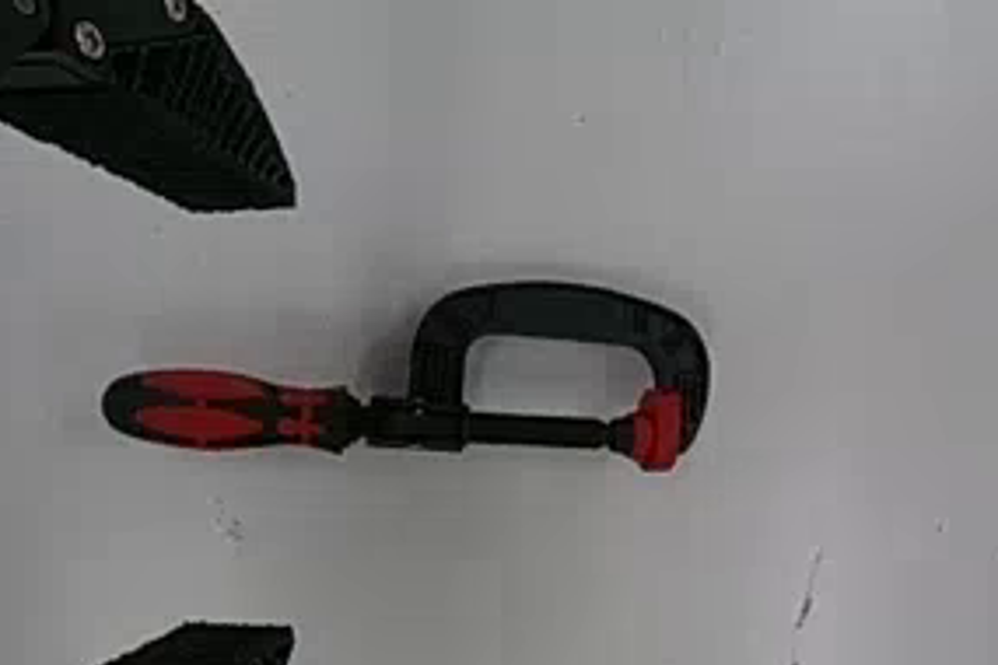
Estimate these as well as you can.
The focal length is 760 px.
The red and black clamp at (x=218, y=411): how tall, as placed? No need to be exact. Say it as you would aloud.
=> Four centimetres
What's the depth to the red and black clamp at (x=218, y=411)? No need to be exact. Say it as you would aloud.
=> Twenty-three centimetres
